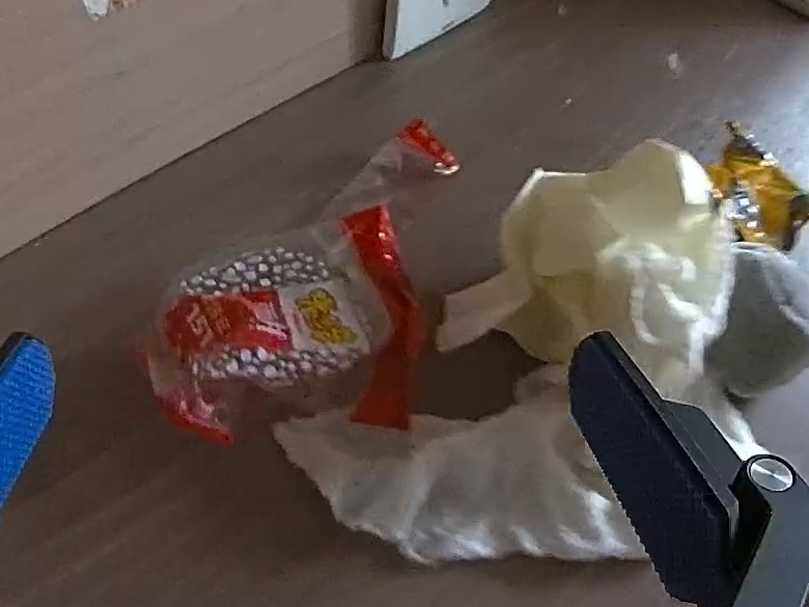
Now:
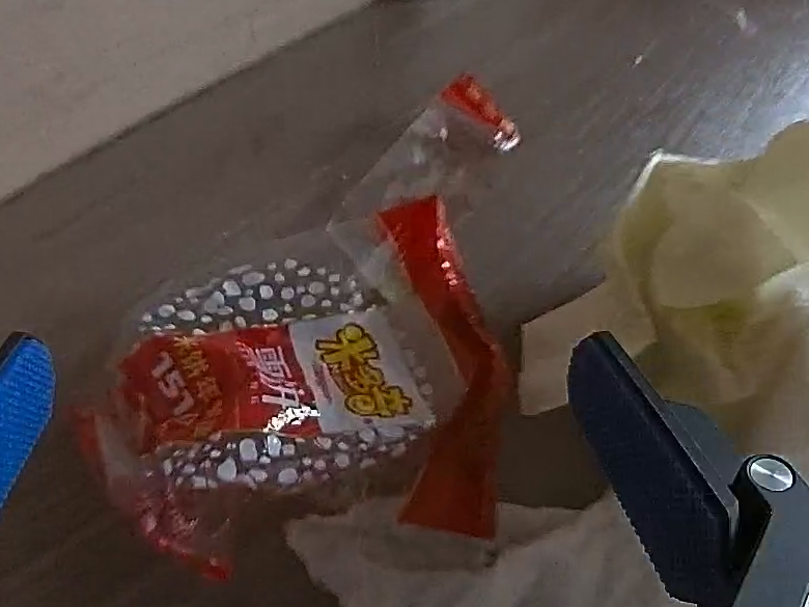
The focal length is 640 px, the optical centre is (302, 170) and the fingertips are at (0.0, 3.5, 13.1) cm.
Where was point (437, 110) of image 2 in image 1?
[393, 146]
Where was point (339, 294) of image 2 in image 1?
[311, 269]
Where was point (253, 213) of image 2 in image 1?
[257, 217]
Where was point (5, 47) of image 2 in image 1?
[85, 103]
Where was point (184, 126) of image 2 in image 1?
[209, 158]
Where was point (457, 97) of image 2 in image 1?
[410, 136]
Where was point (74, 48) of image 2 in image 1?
[134, 104]
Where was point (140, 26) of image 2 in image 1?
[177, 88]
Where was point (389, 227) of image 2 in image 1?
[349, 227]
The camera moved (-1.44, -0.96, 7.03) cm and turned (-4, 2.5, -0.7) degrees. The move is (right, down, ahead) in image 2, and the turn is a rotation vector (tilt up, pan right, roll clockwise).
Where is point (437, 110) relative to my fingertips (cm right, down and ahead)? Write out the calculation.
In image 1: (393, 146)
Lens distortion: small
With the camera's turn undone = (393, 146) rotated by (4, -2.5, 0.7) degrees = (366, 102)
Shift in x = 366 - 437 = -71 px
Pixels from centre = 366 - 302 = 64 px
Depth = (focal length * move right - pixels from centre * move ahead) / shift = (640 * (-1.44) - 64 * 7.03) / (-71) = (-921.6 - 449.92) / (-71) = -1371.52 / (-71) = 19.3 cm
Right of the camera = (x - centre x) * depth / focal length = (437 - 302) * 19.3 / 640 = 4.1 cm
Down from the camera = (y - centre y) * depth / focal length = (110 - 170) * 19.3 / 640 = -1.8 cm
Offset = (right, down, depth) - fingertips = (4.1, -1.8, 19.3) - (0.0, 3.5, 13.1) = (4.1, -5.3, 6.2) cm
Between the fingers? no
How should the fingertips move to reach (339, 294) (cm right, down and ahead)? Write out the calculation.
In image 1: (311, 269)
Lens distortion: small
With the camera's turn undone = (311, 269) rotated by (4, -2.5, 0.7) degrees = (282, 224)
Shift in y = 224 - 294 = -70 px
Pixels from centre = 224 - 170 = 54 px
Depth = (focal length * move down - pixels from centre * move ahead) / shift = (640 * (-0.96) - 54 * 7.03) / (-70) = (-614.4 - 379.62) / (-70) = -994.02 / (-70) = 14.2 cm
Right of the camera = (x - centre x) * depth / focal length = (339 - 302) * 14.2 / 640 = 0.8 cm
Down from the camera = (y - centre y) * depth / focal length = (294 - 170) * 14.2 / 640 = 2.8 cm
Offset = (right, down, depth) - fingertips = (0.8, 2.8, 14.2) - (0.0, 3.5, 13.1) = (0.8, -0.7, 1.1) cm
Between the fingers? maybe
